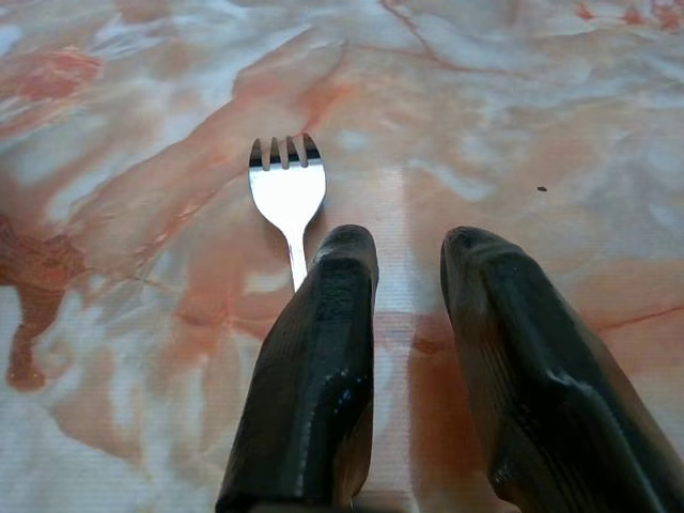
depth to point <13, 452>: 4 inches.
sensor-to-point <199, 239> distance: 6 inches.
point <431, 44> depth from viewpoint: 9 inches.
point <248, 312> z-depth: 5 inches.
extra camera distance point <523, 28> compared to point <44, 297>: 4 inches.
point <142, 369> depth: 5 inches.
